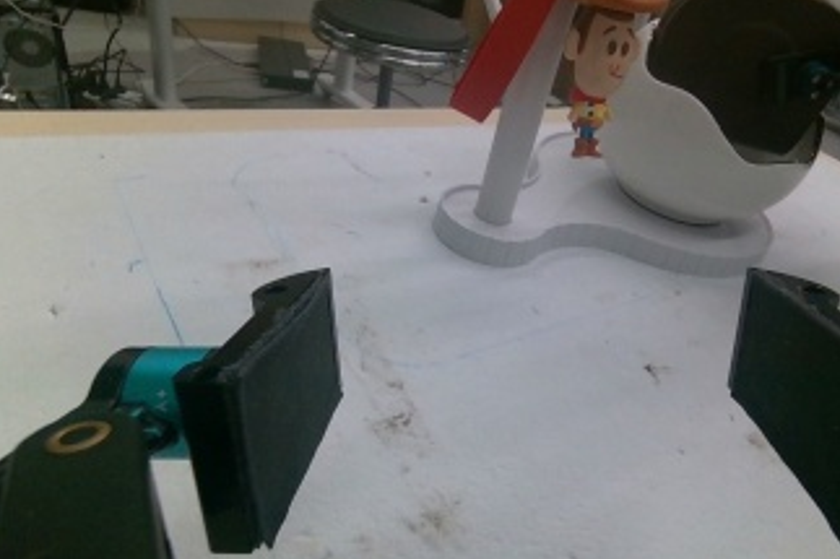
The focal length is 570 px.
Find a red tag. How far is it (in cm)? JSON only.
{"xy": [516, 29], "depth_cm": 22.1}
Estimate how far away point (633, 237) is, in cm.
32.6
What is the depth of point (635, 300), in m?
0.30
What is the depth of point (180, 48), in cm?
207.8
